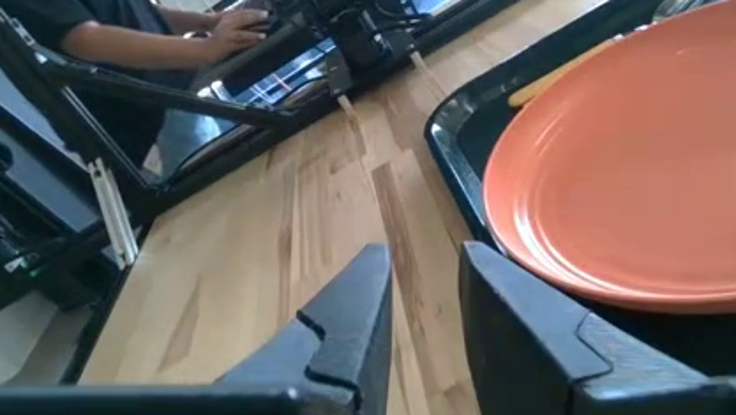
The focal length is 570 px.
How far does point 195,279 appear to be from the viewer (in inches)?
22.38

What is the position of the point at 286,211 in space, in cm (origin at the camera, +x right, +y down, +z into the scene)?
(-8.2, 0.3, 58.2)

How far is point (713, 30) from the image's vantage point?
0.365 meters

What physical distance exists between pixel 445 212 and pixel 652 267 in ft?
0.559

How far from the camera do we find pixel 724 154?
30.7cm

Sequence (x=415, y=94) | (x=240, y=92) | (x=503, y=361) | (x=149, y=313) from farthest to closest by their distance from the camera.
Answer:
(x=240, y=92), (x=415, y=94), (x=149, y=313), (x=503, y=361)

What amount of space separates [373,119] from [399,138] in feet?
0.302

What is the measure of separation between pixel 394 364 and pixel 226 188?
46.0cm

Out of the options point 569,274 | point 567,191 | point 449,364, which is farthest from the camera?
point 567,191

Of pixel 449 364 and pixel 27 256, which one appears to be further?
pixel 27 256

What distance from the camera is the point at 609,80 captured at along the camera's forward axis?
39.4cm

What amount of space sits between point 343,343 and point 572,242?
27.2cm

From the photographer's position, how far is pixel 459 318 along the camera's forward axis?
0.336 meters

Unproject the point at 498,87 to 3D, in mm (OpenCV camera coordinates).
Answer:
(120, -111, 517)

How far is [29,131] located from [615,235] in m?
2.706

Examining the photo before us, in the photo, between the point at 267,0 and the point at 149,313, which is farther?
the point at 149,313

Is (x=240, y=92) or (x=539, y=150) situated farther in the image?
(x=240, y=92)

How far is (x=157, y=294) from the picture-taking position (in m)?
0.588

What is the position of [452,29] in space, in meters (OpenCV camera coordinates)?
(0.109, -0.230, 0.720)

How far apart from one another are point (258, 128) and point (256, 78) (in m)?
0.352

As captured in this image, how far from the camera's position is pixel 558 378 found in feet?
0.209

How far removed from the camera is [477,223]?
35.5cm

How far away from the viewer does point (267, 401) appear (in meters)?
0.035
